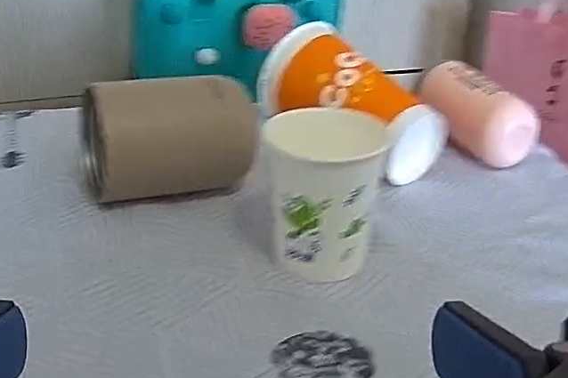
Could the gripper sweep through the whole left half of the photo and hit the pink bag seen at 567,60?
No
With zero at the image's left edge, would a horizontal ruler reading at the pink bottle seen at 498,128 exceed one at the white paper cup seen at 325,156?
Yes
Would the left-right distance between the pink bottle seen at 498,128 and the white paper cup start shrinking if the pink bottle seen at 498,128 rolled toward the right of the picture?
No
